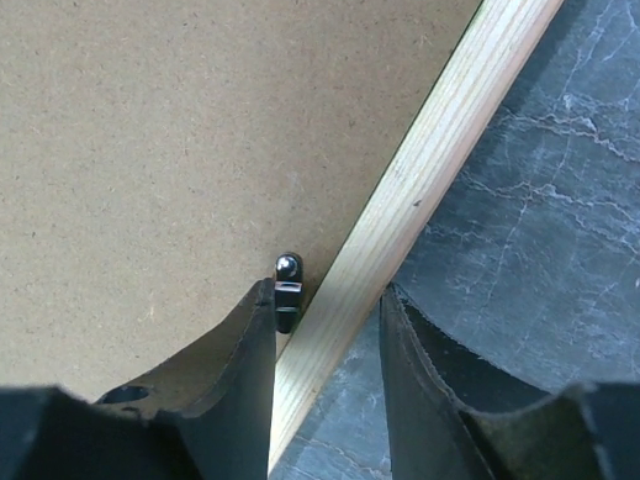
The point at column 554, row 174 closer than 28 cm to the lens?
yep
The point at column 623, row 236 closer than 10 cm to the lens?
nope
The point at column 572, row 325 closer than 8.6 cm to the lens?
nope
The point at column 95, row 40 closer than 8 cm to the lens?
nope
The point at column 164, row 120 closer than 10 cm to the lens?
nope
